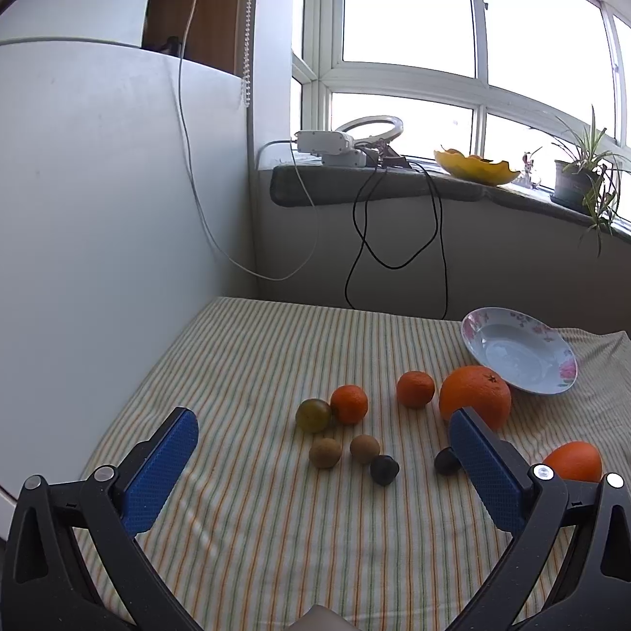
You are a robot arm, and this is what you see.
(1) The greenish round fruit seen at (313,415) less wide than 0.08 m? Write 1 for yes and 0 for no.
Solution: 1
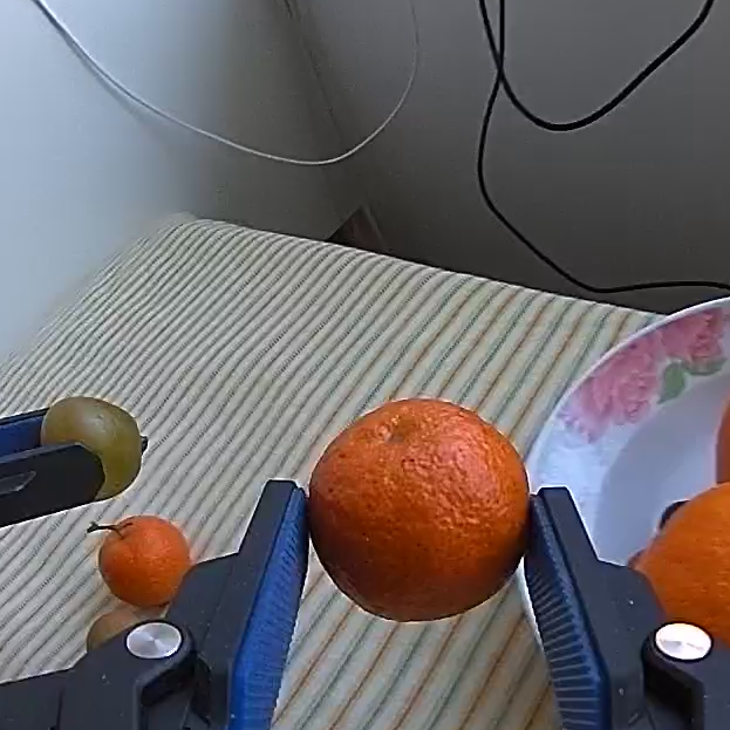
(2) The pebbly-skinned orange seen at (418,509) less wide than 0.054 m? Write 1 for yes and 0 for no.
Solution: 1
